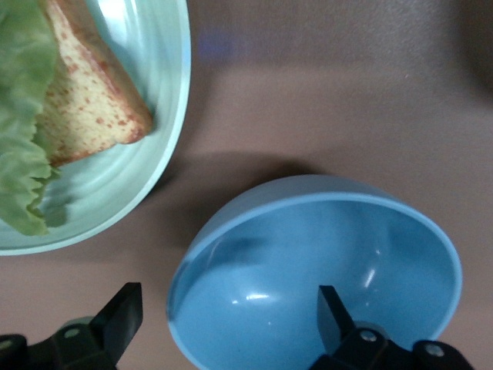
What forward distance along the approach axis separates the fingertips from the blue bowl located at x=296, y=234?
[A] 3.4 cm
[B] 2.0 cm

[B]

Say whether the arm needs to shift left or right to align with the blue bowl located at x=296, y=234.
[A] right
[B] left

[A]

